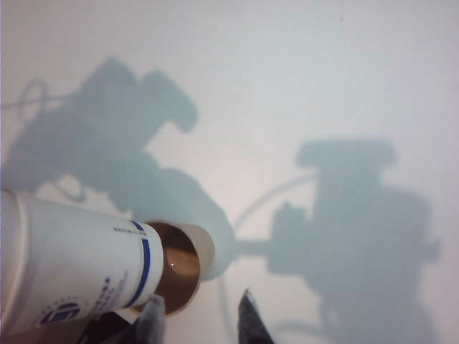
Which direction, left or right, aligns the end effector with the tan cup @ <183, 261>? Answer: Left.
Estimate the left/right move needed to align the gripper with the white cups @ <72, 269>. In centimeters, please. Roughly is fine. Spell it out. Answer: Seven centimetres left.
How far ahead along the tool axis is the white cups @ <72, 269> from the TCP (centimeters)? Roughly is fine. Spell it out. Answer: Five centimetres.
